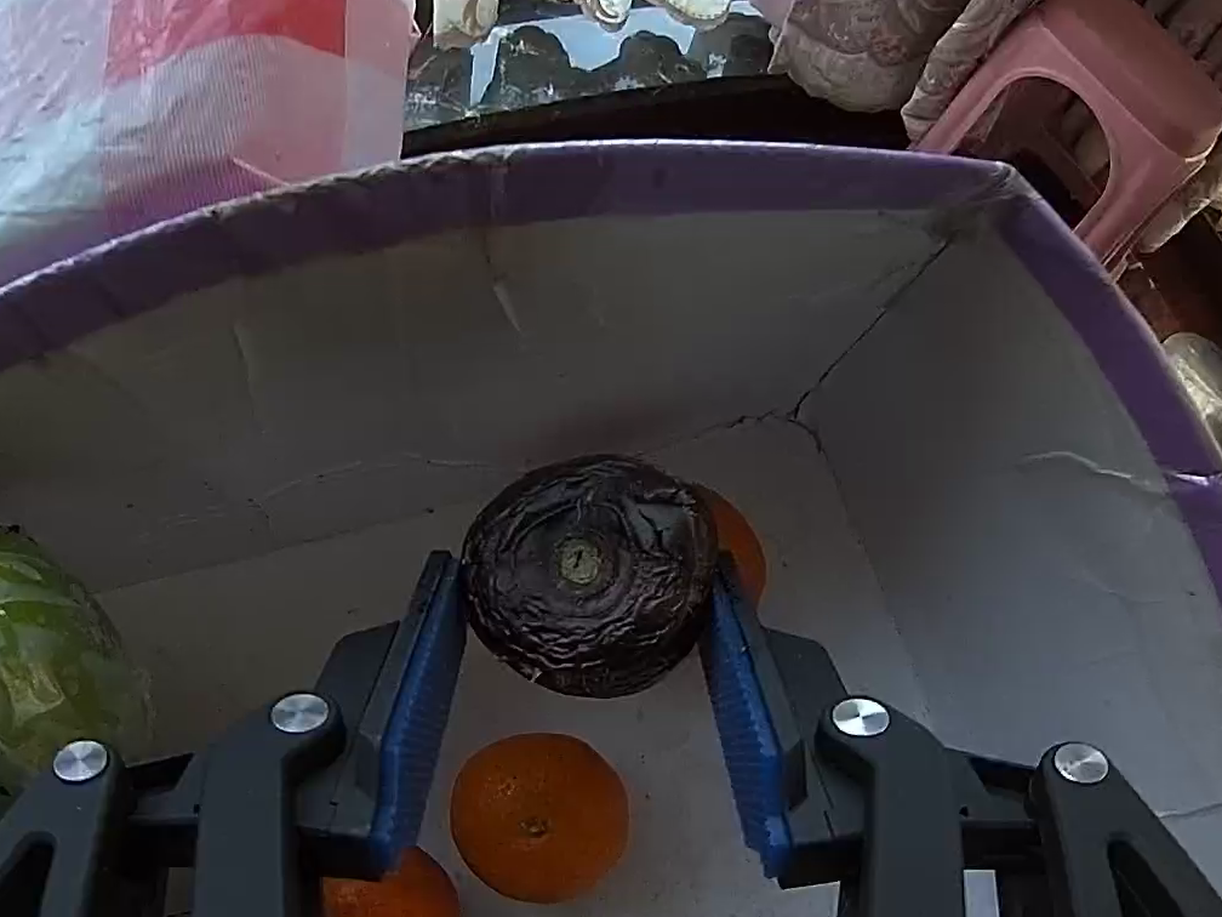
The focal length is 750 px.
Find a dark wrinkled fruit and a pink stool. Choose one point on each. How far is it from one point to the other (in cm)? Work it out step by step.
Dark wrinkled fruit: at (592, 558), depth ≈ 11.1 cm
Pink stool: at (1084, 38), depth ≈ 64.7 cm
Gap across the image ≈ 72.4 cm
Depth gap = 64.7 - 11.1 = 53.6 cm
Straight-line distance = √(gap across the image² + depth gap²) = √(72.4² + 53.6²) = 90.1 cm
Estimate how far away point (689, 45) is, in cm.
104.4
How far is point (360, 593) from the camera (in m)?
0.187
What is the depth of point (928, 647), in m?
0.190
